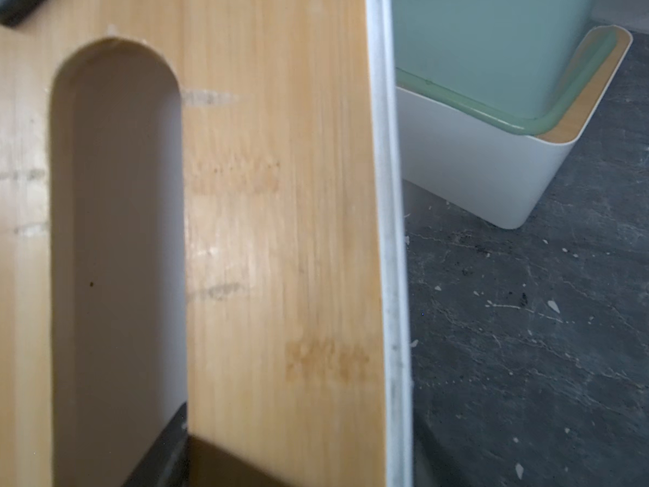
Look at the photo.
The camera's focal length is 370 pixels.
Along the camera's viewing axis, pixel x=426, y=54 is 23.2 cm out.
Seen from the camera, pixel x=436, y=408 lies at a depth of 25.2 cm.
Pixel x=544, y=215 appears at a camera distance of 31.0 cm.
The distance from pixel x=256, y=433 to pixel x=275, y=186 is 4.7 cm.
